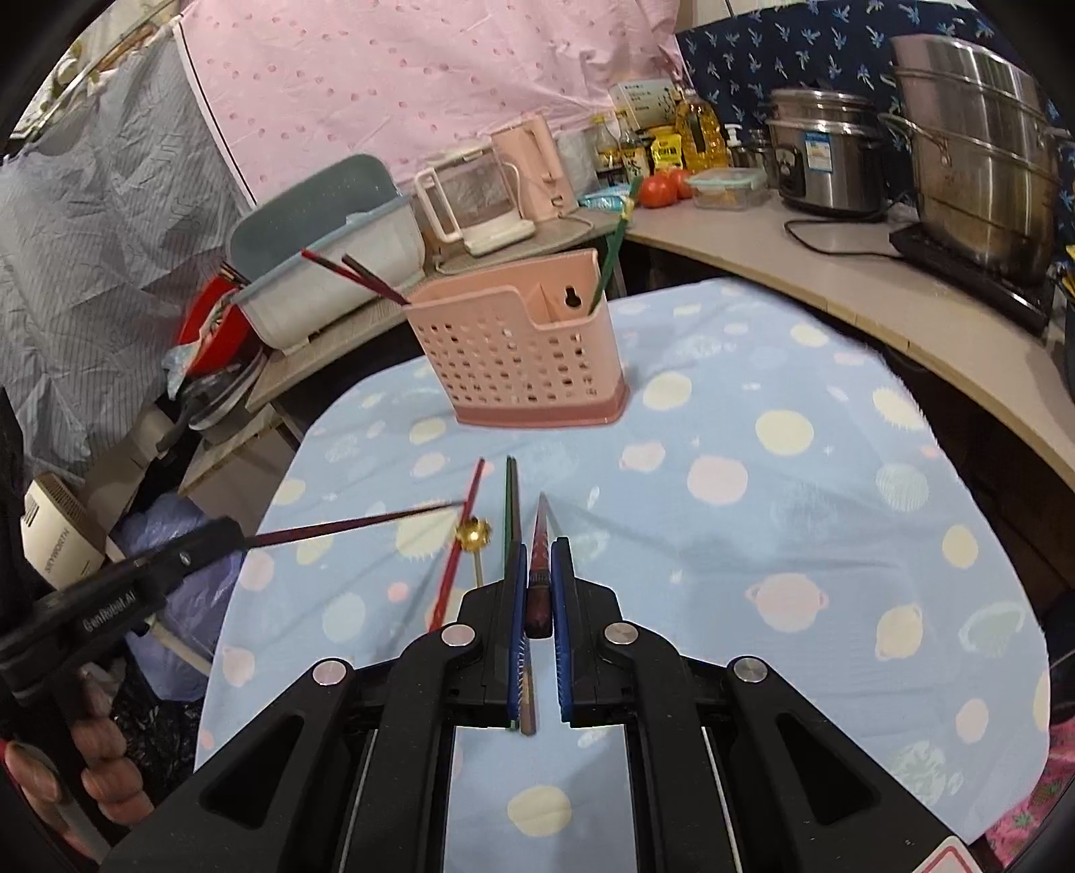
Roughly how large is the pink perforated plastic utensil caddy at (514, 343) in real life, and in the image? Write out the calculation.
Actual span ≈ 16.0 cm
Opposite edges: (498, 266), (533, 427)
Span in pixels = sqrt((533 - 498)^2 + (427 - 266)^2) = 165 px
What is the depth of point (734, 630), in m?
0.210
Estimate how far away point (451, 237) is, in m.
0.769
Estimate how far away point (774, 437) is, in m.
0.302
